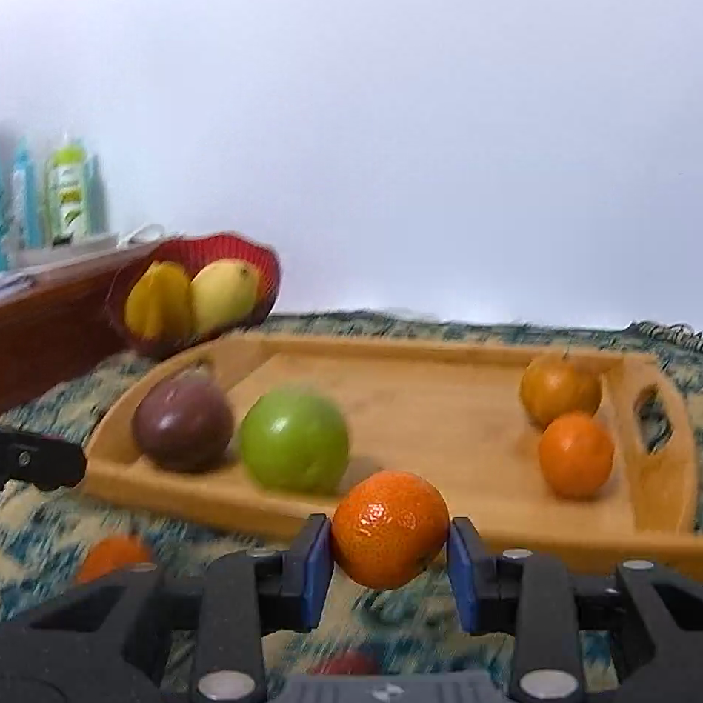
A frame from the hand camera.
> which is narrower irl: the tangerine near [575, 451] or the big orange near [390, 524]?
The big orange.
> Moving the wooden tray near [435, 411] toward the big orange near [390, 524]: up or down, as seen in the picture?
Down.
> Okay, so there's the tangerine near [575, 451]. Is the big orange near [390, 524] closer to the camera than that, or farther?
Closer.
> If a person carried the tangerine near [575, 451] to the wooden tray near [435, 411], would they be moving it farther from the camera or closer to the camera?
Farther.
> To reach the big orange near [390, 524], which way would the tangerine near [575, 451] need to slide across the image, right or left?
Left.
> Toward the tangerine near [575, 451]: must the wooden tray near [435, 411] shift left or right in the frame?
Right.
